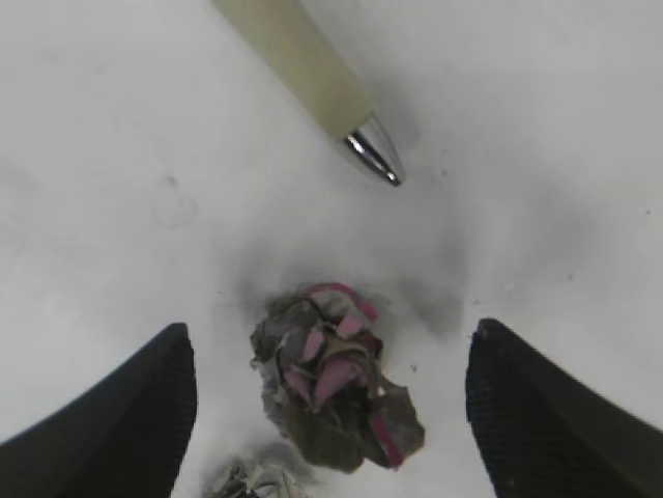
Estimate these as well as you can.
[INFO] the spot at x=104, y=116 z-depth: 0.115 metres
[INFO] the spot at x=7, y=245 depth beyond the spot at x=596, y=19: 0.025 metres
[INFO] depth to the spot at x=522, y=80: 0.108 metres
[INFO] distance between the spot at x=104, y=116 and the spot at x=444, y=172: 0.078 metres
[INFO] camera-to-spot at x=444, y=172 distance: 0.117 metres
